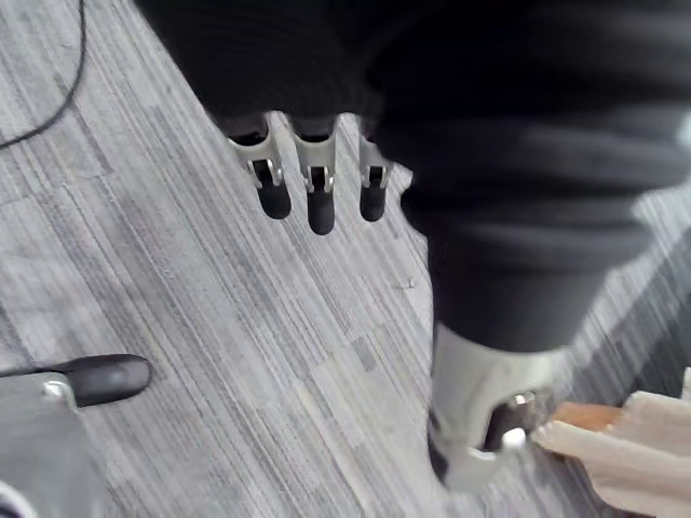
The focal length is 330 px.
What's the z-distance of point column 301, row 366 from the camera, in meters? 0.593 m.
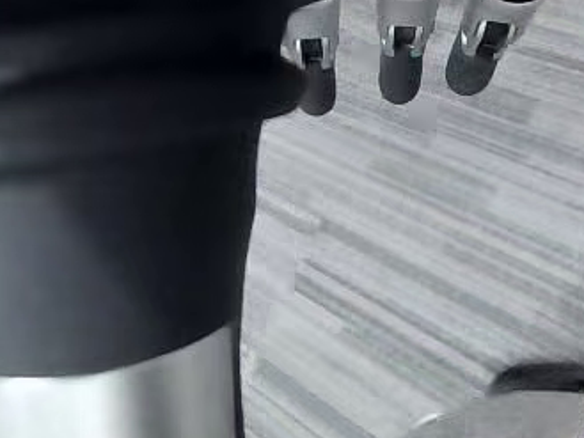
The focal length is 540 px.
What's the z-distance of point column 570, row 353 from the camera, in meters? 0.555 m.
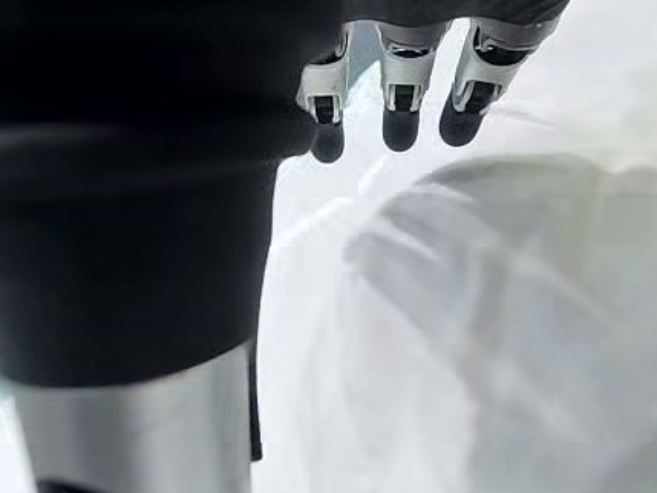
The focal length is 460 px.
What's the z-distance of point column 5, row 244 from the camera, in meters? 0.050 m.
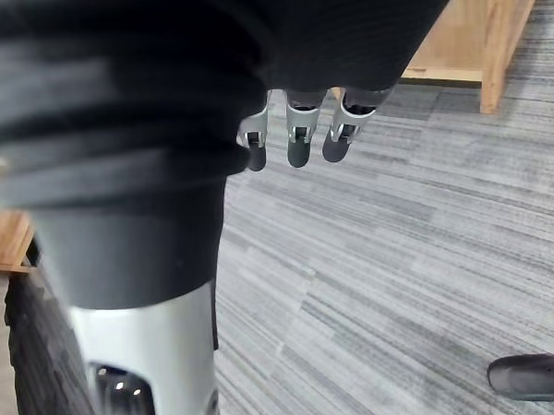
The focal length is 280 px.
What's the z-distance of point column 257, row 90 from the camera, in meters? 0.061 m.
